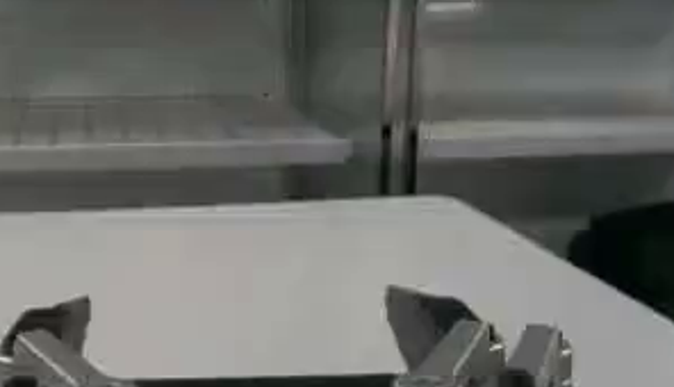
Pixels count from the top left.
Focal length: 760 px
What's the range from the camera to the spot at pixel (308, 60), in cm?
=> 154.8 cm or so.
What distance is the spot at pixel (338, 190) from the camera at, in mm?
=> Somewhere near 1401 mm.
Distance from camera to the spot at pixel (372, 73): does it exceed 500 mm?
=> yes
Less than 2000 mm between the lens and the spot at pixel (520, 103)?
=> yes
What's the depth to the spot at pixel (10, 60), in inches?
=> Estimated at 55.6 in.
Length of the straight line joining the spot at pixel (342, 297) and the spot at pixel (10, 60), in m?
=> Looks like 1.176 m.
